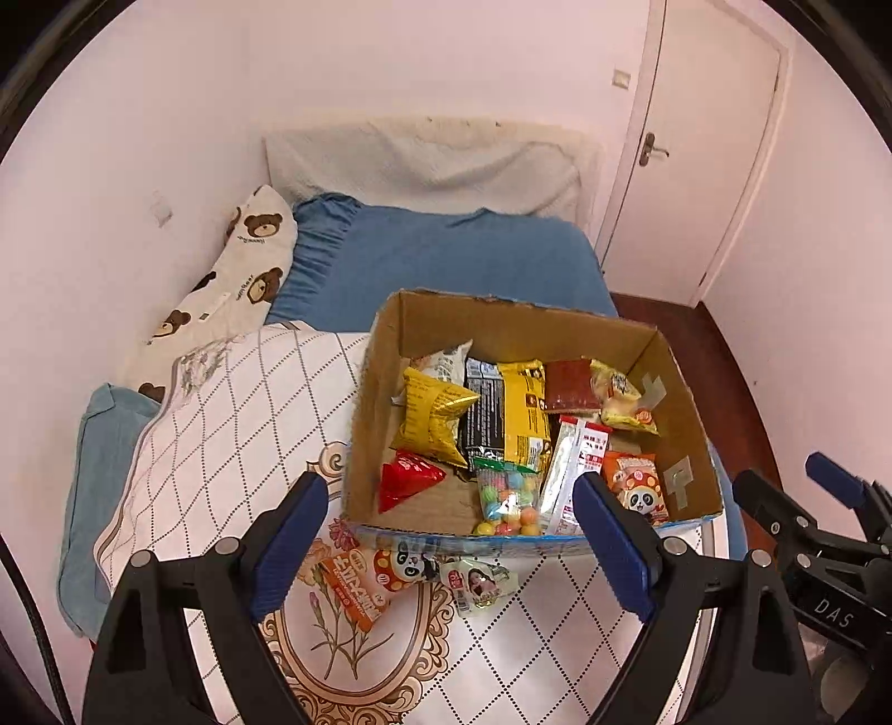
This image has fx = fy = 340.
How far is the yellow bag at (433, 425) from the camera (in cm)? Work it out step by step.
Physical size ≈ 7.3 cm
Edge pixels: (427, 458), (442, 380)
Size in the image = √((442 - 427)² + (458 - 380)²) = 79 px
Depth = focal length × physical size / size in the image = 340 × 7.3 / 79 = 31.4 cm
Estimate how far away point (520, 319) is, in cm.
36.1
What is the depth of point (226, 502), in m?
0.30
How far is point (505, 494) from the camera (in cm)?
28.7
